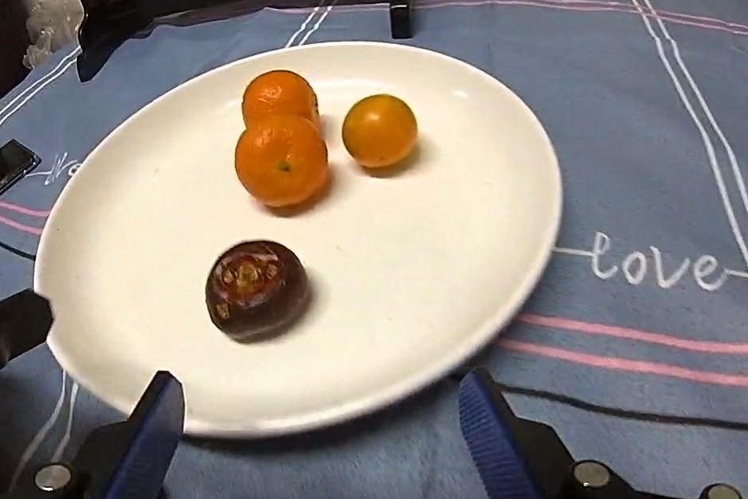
- Which way should the black phone at (13, 161) slide to reach the nearer side edge of the photo, left or right?
- left
- If a text caption were centered exactly between the black phone at (13, 161) and the orange at (280, 153), on which side of the caption would the black phone at (13, 161) be: left or right?
- left
- Under the rule 'ignore the orange at (280, 153) unless it is the farther of it and the black phone at (13, 161) from the lens', is the orange at (280, 153) ignored?
- yes
- Would a stick that only spans the distance from the camera to the orange at (280, 153) be long enough to touch the black phone at (13, 161) from the camera?
- no
